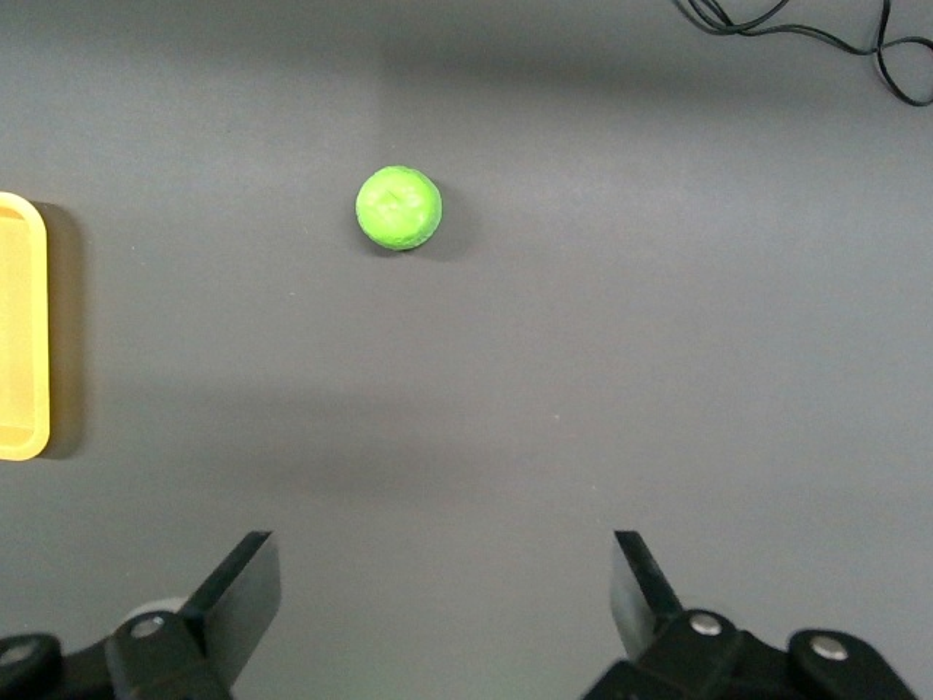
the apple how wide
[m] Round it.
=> 0.07 m
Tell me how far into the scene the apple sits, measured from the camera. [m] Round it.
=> 0.47 m
